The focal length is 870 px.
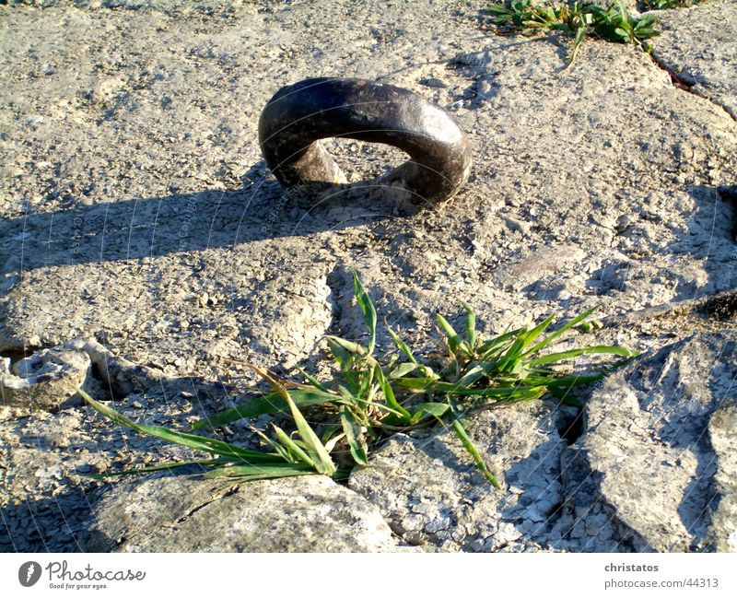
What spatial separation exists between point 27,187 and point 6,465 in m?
1.54

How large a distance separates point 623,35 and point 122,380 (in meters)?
2.71

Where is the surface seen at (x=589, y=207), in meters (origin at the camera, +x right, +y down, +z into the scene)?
(0.76, -0.31, 2.99)

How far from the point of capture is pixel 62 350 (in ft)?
8.43

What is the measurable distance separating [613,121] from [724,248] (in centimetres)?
86

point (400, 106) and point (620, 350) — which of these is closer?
point (620, 350)

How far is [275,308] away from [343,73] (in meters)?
1.62

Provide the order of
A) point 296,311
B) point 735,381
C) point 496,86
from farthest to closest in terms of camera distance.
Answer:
point 496,86, point 296,311, point 735,381

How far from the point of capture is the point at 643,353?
7.48 feet

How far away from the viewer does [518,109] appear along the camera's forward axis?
3.57 meters

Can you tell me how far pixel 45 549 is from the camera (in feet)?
6.54

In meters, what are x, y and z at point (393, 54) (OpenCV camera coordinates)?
(0.12, -1.13, 4.01)

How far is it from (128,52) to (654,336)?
301cm

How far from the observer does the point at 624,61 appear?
149 inches

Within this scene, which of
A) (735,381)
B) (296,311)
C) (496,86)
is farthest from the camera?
(496,86)

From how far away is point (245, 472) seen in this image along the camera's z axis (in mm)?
2047

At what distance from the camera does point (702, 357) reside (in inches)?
87.2

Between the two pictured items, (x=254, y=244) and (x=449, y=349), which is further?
(x=254, y=244)

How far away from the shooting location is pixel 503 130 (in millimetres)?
3453

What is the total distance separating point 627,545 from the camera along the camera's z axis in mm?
1811

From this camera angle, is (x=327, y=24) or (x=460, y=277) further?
(x=327, y=24)

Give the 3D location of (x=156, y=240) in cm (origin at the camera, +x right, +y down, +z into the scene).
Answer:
(-75, -21, 308)

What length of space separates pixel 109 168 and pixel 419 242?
137 cm
